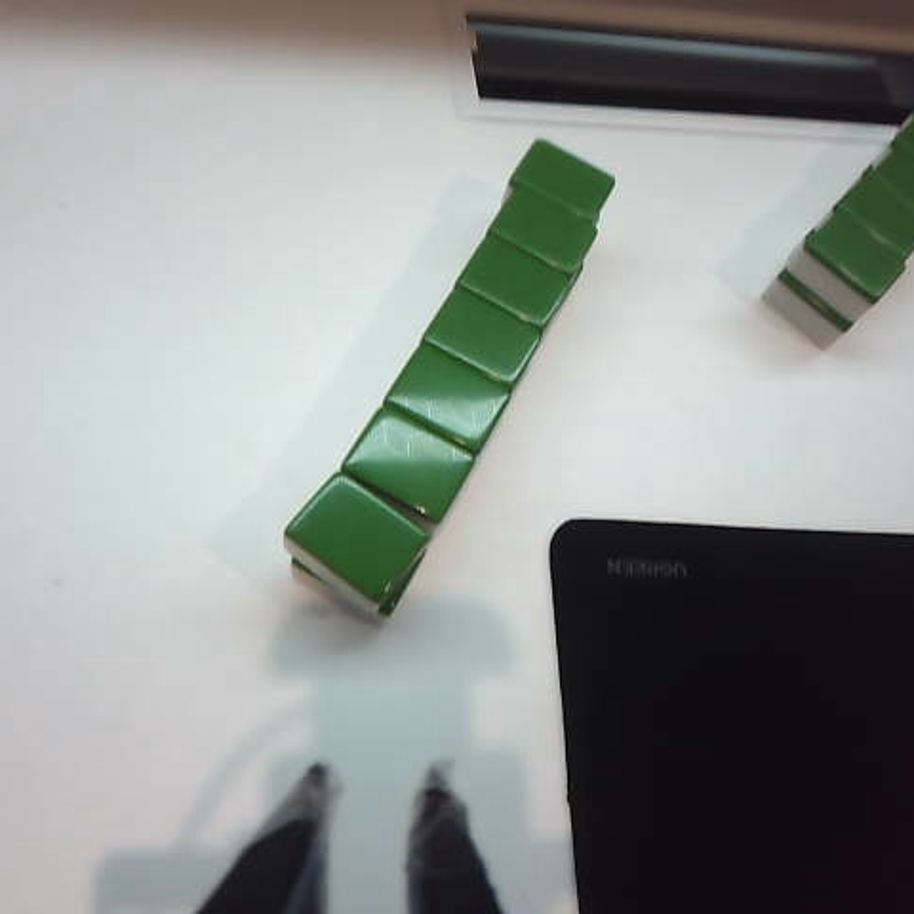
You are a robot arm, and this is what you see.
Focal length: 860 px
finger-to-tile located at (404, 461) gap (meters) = 0.237
